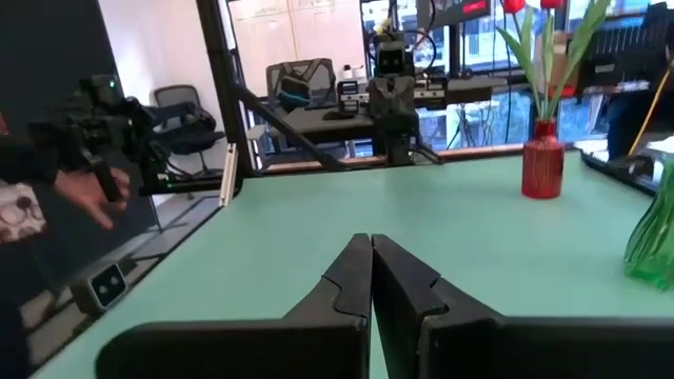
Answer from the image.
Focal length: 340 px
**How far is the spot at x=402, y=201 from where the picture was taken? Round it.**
approximately 24 inches

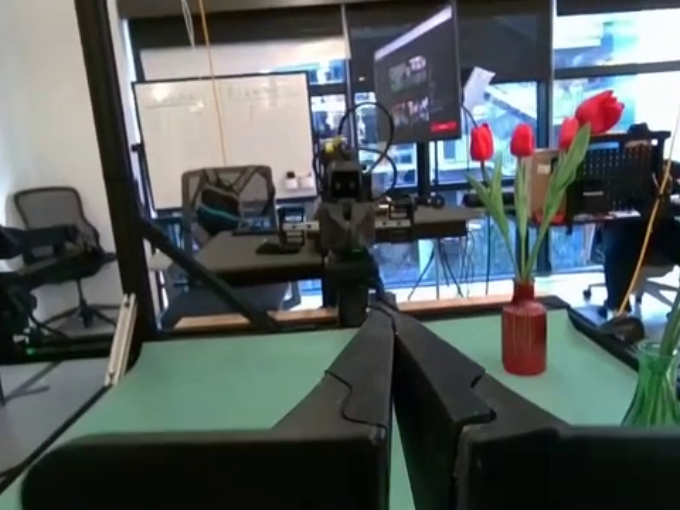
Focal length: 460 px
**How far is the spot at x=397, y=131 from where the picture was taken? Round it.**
approximately 57 inches

